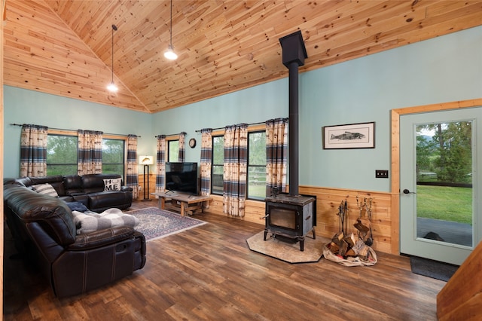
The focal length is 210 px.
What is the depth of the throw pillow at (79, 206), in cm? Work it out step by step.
Opposite edges: (67, 205), (87, 207)
True span ≈ 35.4 cm
Apparent span = sqrt((87 - 67)^2 + (207 - 205)^2) = 20 px
Distance = focal length * true span / apparent span = 210 * 35.4 / 20 = 371.7 cm
